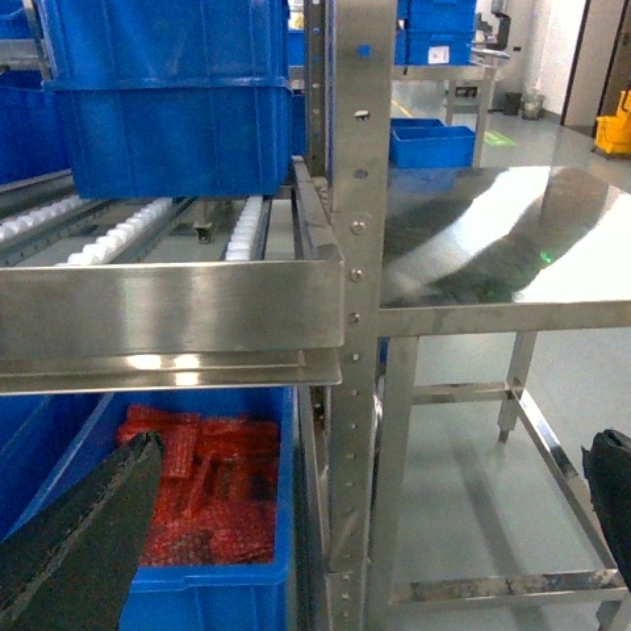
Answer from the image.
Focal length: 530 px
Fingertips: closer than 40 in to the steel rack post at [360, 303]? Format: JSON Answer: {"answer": true}
